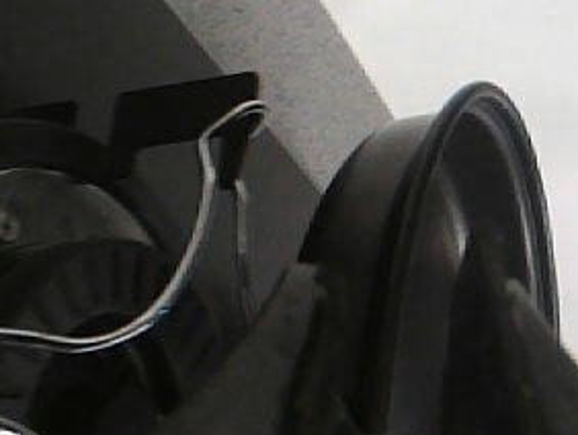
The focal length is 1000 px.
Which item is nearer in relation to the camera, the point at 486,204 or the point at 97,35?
the point at 486,204

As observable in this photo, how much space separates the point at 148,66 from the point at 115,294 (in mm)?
110

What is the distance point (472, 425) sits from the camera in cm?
10.7

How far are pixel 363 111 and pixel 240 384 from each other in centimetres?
46.9

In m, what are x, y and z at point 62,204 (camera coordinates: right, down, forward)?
(-0.064, -0.004, 0.300)

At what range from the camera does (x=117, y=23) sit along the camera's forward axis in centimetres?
34.9

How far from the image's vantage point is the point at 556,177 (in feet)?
2.04

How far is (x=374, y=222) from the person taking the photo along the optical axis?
0.521 feet

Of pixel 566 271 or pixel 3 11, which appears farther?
pixel 566 271

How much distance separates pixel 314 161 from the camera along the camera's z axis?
492 millimetres

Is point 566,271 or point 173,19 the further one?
point 566,271

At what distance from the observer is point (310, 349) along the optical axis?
0.336 ft

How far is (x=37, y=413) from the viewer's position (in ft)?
0.81

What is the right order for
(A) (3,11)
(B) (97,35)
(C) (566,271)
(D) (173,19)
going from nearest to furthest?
(A) (3,11), (B) (97,35), (D) (173,19), (C) (566,271)

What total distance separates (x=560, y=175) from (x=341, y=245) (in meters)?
0.49

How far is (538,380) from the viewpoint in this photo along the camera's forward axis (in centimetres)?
9.4

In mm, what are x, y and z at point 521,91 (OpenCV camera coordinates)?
(130, -70, 550)

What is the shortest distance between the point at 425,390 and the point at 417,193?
4.5cm

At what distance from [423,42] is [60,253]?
30.8 centimetres

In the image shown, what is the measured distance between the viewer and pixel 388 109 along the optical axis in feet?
1.93

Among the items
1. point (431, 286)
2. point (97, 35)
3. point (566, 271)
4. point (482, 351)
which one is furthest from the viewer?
point (566, 271)

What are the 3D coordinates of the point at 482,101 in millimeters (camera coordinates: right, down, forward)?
(41, -24, 207)

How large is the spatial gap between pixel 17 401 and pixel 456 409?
5.83 inches
